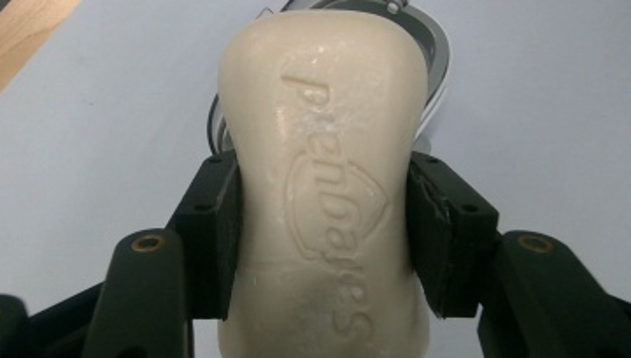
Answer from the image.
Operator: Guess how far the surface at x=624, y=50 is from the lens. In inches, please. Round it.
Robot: 10 in
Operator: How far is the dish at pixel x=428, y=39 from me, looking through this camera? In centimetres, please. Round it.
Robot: 19 cm
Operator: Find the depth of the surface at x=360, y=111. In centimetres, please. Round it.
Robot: 9 cm
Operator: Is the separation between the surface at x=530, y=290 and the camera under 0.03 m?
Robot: no
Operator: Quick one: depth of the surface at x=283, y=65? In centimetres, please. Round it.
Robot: 8 cm
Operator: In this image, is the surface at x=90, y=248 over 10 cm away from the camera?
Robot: yes
